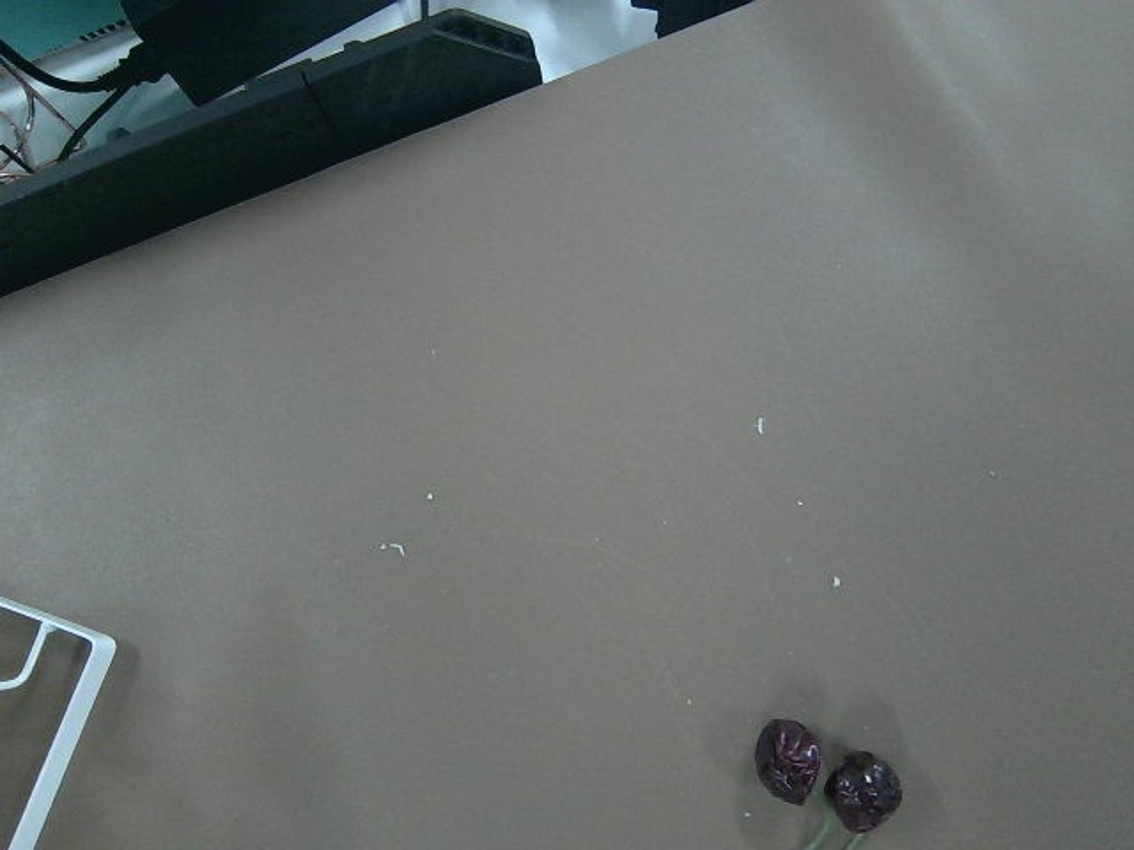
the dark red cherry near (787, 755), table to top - 25 millimeters
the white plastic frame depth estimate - 346 millimeters
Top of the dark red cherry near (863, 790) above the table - 22 millimeters
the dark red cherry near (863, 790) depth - 294 millimeters
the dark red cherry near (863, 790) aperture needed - 25 millimeters
